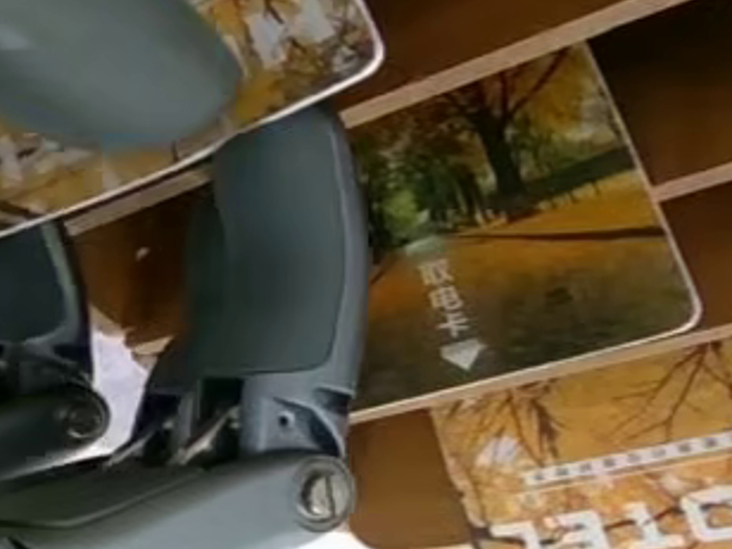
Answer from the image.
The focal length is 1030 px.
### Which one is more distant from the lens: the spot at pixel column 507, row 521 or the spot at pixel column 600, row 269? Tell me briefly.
Looks like the spot at pixel column 507, row 521.

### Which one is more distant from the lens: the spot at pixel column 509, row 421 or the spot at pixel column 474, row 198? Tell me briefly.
Looks like the spot at pixel column 509, row 421.

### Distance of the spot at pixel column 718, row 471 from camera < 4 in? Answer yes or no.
No.

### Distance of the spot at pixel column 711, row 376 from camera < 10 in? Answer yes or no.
Yes.

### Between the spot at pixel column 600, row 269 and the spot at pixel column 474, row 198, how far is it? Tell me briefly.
It comes to 0.8 in.

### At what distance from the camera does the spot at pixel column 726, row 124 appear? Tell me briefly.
About 6.1 in.

